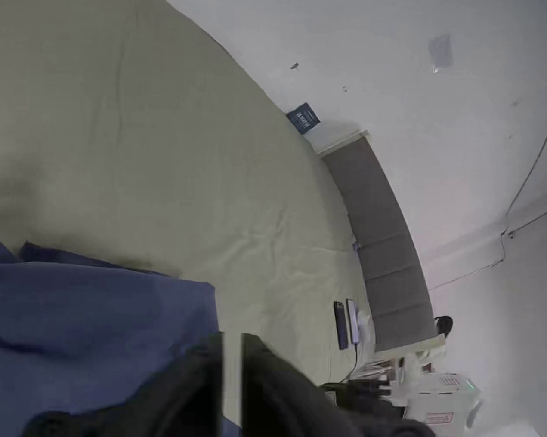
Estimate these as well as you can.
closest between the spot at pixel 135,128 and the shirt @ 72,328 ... shirt @ 72,328
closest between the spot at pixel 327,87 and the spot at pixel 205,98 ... spot at pixel 205,98
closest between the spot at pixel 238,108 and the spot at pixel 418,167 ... spot at pixel 238,108
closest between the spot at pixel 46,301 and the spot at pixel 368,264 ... spot at pixel 46,301
